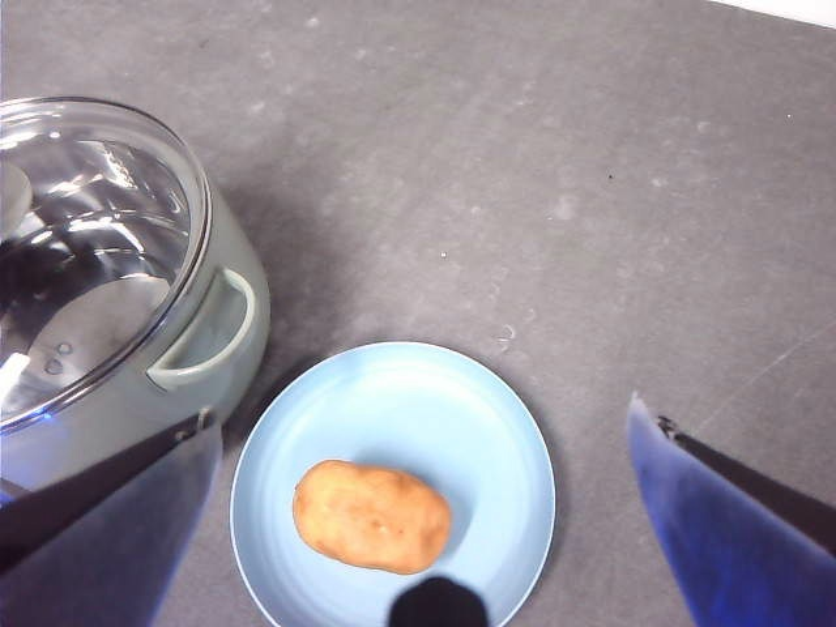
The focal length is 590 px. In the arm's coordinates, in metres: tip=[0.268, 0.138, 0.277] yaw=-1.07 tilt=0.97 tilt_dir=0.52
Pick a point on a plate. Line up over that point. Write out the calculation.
Plate: at (431, 393)
Where the gripper would land: (431, 605)
Error right in the image: about -0.001 m
Error up in the image: about 0.132 m
Image right, in the arm's axes = (cos(yaw), sin(yaw)) = (cos(-1.07), sin(-1.07)) = (0.480, -0.877)
Image up, in the arm's axes = (-sin(yaw), cos(yaw)) = (0.877, 0.480)
Move = error right * image right + error up * image up = -0.001 * (0.480, -0.877) + 0.132 * (0.877, 0.480) = (0.115, 0.064) m
New position = tip + move = (0.268, 0.138) + (0.115, 0.064) = (0.383, 0.202) m
Distance to move = sqrt(0.115^2 + 0.064^2) = 0.132 m
Lined up before moving (within 0.02 m)? 0.132 >= 0.02, so no
